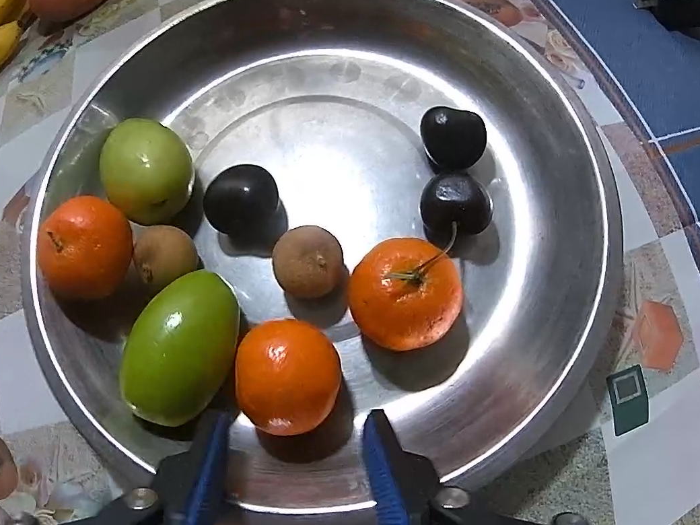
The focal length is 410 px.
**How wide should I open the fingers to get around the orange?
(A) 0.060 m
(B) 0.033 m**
B

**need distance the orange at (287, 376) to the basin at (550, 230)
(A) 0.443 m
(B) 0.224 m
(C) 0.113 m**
C

